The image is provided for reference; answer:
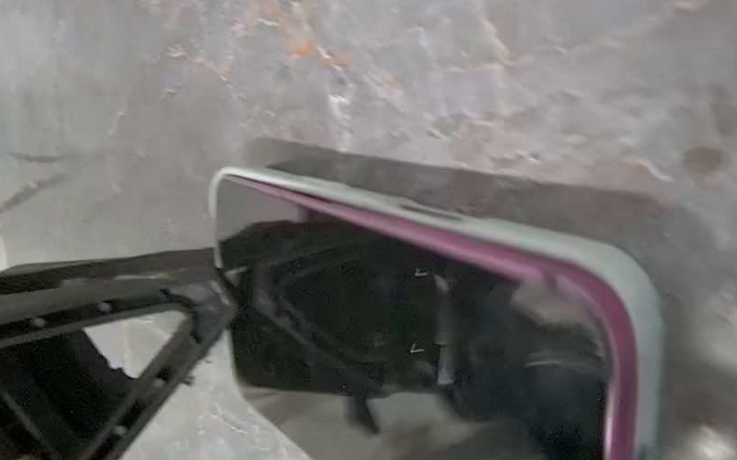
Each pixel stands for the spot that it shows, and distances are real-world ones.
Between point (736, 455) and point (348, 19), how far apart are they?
0.123 m

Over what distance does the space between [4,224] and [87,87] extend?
0.988ft

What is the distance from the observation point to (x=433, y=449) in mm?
130

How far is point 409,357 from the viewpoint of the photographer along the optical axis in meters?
0.130

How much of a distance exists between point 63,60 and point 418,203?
0.890ft

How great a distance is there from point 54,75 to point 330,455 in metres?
0.286

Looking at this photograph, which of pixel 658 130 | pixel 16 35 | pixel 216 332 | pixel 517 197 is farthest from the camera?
pixel 16 35

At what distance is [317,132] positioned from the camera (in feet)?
0.571

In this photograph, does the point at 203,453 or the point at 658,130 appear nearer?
the point at 658,130

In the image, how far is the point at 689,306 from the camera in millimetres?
93

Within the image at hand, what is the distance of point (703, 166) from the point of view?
0.286 ft

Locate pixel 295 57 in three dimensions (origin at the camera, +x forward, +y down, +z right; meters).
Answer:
(0.177, -0.044, -0.018)

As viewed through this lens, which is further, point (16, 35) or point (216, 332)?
point (16, 35)

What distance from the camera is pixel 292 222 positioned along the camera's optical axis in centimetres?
16.4

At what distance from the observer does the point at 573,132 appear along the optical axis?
0.348 ft

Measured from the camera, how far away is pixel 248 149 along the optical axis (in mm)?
208

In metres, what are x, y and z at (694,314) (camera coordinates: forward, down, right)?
(0.092, 0.013, 0.055)

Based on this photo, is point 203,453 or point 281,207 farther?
point 203,453

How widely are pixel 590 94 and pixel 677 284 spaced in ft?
0.113

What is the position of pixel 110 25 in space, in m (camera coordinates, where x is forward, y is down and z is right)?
(0.287, -0.080, -0.104)

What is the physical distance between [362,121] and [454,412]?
72mm

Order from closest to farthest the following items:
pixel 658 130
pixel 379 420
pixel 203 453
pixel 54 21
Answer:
1. pixel 658 130
2. pixel 379 420
3. pixel 203 453
4. pixel 54 21

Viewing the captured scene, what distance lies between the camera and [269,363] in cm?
18.9
